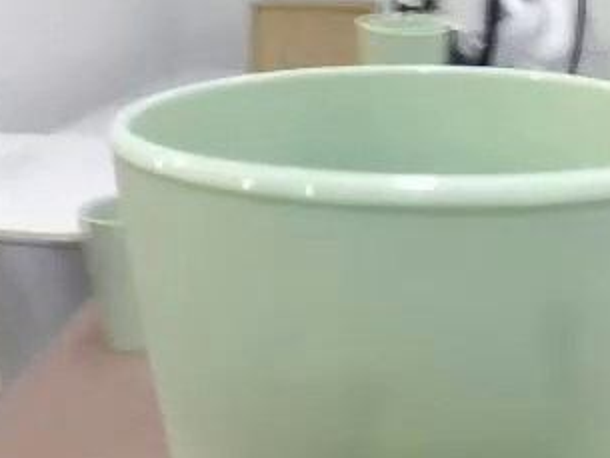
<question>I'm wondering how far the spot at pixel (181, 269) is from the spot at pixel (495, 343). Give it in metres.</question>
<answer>0.031</answer>
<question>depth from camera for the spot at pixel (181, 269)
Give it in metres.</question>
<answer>0.071</answer>
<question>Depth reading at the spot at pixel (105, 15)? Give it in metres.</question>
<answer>2.761</answer>
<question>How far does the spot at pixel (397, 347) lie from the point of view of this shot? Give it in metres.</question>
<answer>0.063</answer>
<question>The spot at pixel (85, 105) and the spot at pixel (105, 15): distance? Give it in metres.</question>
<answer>0.393</answer>
